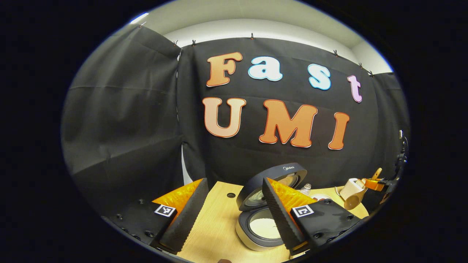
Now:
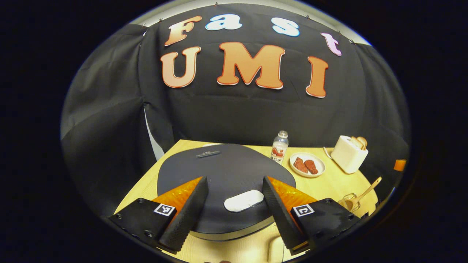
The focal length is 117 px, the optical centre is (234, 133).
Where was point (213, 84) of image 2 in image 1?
[254, 140]
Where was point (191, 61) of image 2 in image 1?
[236, 114]
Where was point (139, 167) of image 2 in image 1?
hidden
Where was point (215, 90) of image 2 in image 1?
[256, 145]
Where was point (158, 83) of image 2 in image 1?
[197, 123]
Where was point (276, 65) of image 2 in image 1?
[308, 126]
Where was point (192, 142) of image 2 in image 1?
[229, 185]
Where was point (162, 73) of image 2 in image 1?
[205, 118]
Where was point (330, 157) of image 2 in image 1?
[339, 194]
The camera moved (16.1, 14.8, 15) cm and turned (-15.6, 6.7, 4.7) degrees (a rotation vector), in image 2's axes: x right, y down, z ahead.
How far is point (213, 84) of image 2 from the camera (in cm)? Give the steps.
In image 1: (254, 140)
Lens distortion: too large to triangulate
Depth by eye ≈ 59.0 cm
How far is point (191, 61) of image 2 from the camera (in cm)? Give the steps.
In image 1: (236, 114)
Lens distortion: too large to triangulate
Depth by eye ≈ 53.0 cm
